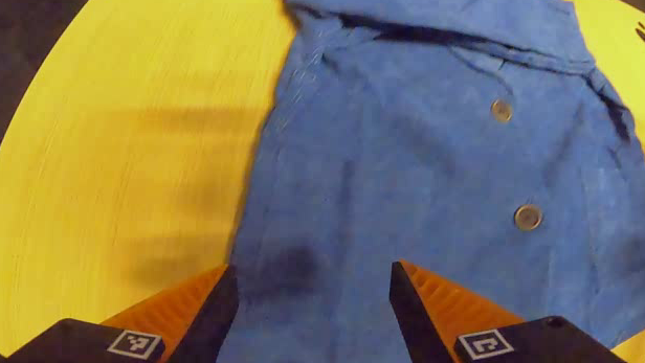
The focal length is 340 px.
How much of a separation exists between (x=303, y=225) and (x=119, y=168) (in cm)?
17.4

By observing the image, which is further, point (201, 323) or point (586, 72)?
point (586, 72)

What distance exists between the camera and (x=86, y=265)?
0.753ft

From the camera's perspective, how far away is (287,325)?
8.42 inches

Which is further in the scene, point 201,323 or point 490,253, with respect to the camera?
point 490,253

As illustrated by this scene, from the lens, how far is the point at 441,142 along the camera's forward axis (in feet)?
0.87

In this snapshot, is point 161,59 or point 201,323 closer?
point 201,323

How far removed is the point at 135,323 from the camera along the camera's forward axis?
0.286 feet

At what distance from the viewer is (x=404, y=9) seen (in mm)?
296

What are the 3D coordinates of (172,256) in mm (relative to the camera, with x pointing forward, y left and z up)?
(238, 116, -69)

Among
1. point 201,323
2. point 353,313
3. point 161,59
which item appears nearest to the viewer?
point 201,323

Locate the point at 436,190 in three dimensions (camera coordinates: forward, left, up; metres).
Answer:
(0.252, -0.089, -0.010)

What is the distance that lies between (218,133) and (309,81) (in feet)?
0.31

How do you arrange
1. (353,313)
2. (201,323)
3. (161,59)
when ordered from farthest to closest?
(161,59)
(353,313)
(201,323)

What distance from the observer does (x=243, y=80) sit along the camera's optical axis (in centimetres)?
29.6

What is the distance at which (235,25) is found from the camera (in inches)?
12.69

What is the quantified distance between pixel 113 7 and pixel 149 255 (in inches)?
15.26

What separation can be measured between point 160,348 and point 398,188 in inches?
8.32

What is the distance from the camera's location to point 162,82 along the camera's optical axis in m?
0.29

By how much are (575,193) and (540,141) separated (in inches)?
2.61

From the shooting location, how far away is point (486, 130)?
270 millimetres

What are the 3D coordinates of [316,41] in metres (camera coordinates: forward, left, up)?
(0.288, 0.005, 0.148)

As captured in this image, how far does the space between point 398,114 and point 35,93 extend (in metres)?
0.43
